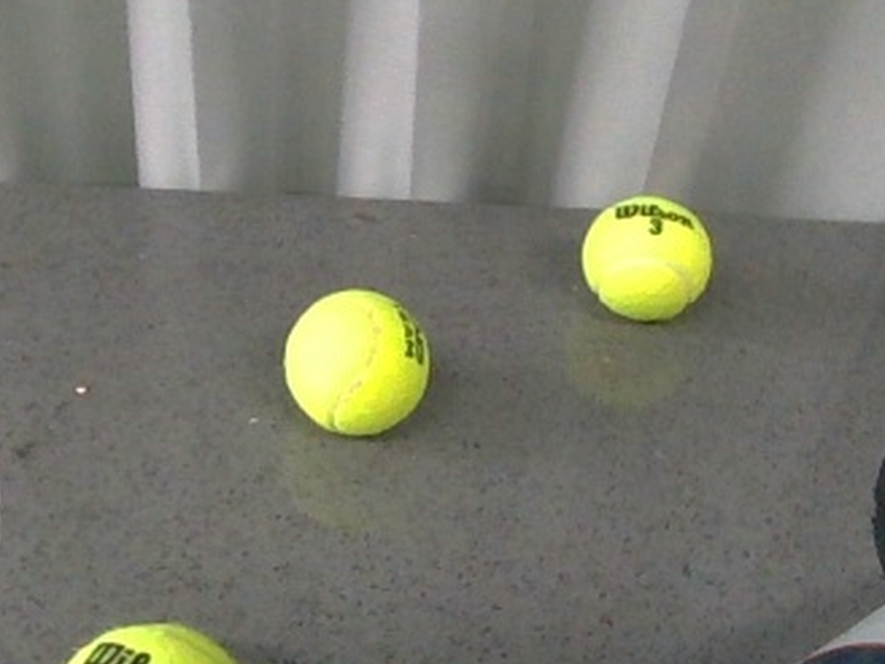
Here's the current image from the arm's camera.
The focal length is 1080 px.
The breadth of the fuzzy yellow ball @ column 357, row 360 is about 6.5 centimeters.
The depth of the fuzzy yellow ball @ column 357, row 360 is 47.2 centimeters.
